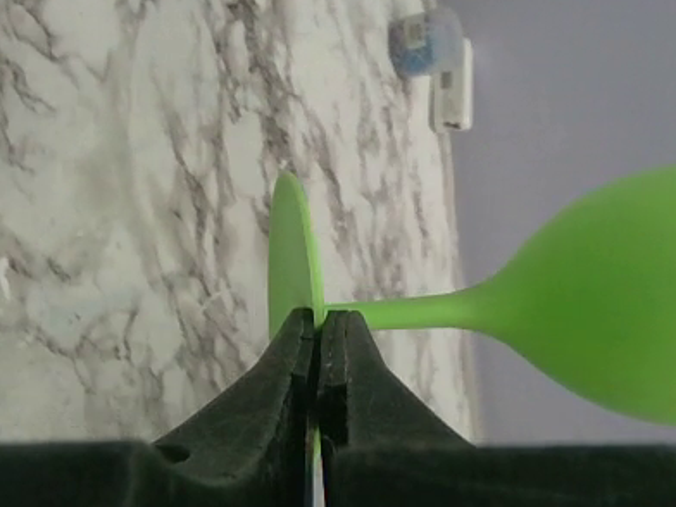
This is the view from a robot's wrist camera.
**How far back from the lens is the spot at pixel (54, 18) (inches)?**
12.5

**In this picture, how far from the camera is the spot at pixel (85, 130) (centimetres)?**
33.1

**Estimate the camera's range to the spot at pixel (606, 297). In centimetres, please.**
16.8

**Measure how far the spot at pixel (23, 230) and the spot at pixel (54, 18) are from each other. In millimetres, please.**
101

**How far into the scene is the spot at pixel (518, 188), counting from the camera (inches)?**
29.4

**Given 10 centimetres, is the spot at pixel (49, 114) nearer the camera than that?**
no

